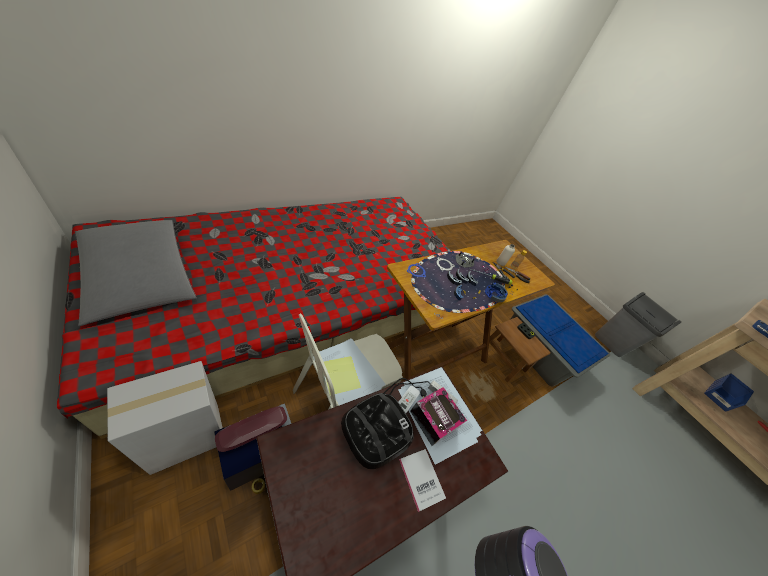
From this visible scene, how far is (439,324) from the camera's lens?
130.5 cm

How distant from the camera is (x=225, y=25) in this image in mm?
1382

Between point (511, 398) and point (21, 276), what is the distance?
2.519 meters

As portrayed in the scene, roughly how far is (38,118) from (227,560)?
78.81 inches

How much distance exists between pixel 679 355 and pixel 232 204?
3493 millimetres

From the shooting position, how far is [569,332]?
216.7 centimetres

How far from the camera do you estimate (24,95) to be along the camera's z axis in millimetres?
1243

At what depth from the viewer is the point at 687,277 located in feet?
7.634

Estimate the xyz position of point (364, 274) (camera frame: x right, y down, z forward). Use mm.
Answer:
(-119, -82, 1858)

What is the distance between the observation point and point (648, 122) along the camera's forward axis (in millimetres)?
2326

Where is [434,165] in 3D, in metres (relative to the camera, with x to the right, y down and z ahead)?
(0.435, -1.056, 2.628)

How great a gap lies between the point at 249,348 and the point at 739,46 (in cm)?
336.4

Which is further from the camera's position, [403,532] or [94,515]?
[94,515]

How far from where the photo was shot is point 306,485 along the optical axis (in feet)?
3.152

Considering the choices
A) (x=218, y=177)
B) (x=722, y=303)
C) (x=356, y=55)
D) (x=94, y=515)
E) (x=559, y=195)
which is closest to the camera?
(x=94, y=515)

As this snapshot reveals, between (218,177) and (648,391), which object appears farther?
(648,391)

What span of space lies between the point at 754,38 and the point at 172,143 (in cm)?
343.9

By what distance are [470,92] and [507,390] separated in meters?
2.168

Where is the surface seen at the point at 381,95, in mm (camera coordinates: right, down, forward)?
(-16, -1239, 1962)

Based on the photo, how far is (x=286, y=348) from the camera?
1495 millimetres

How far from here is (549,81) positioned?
8.452 ft

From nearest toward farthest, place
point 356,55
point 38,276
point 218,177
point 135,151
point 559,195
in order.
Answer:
point 38,276, point 135,151, point 356,55, point 218,177, point 559,195
